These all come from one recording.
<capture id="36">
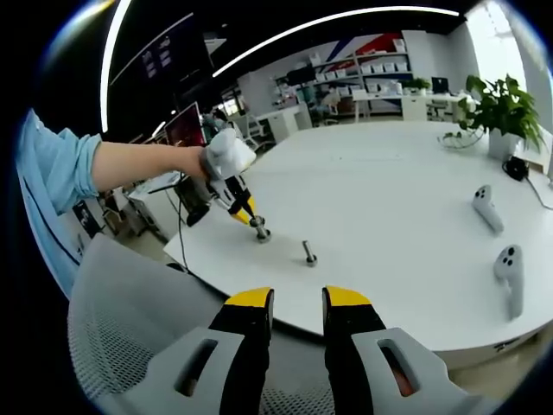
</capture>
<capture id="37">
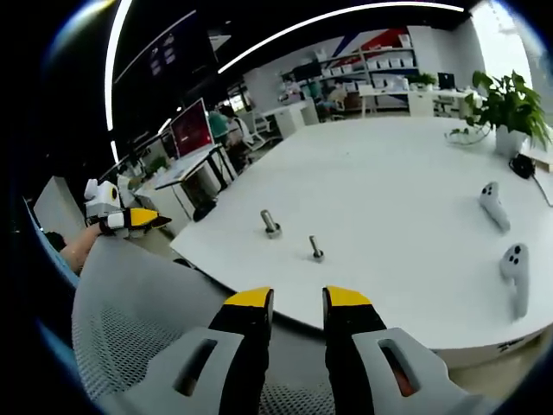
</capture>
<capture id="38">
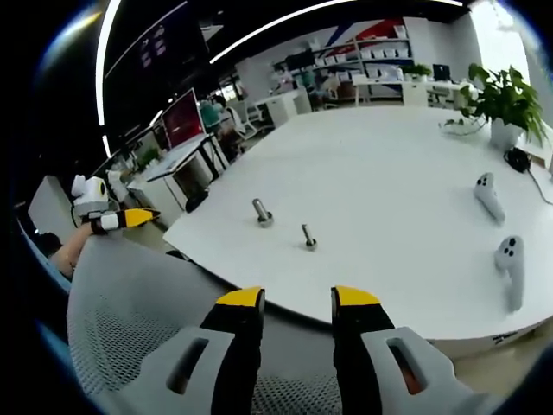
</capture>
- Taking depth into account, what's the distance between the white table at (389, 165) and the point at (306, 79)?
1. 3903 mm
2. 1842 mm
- 1
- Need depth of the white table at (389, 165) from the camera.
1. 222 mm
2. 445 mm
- 2
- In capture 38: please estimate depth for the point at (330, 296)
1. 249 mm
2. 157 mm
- 1
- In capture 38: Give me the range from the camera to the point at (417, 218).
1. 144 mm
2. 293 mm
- 2
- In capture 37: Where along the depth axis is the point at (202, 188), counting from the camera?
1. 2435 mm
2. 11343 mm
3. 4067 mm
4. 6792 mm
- 1
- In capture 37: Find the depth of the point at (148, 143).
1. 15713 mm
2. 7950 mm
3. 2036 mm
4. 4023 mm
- 4
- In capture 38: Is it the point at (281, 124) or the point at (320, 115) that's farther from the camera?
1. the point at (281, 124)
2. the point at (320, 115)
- 1
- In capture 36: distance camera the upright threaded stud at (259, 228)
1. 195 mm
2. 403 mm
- 2
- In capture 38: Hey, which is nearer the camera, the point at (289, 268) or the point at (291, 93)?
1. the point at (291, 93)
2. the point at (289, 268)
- 2
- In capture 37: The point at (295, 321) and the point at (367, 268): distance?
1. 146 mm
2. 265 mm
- 1
